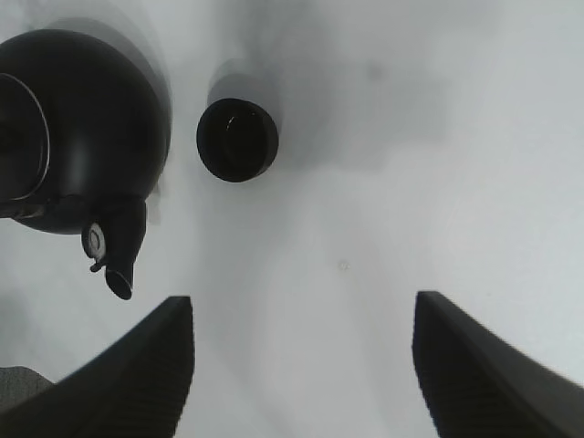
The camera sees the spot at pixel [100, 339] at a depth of 37 centimeters.
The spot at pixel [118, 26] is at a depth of 32 centimeters.
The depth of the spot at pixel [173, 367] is 10 centimeters.
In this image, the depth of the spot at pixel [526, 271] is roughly 25 centimeters.
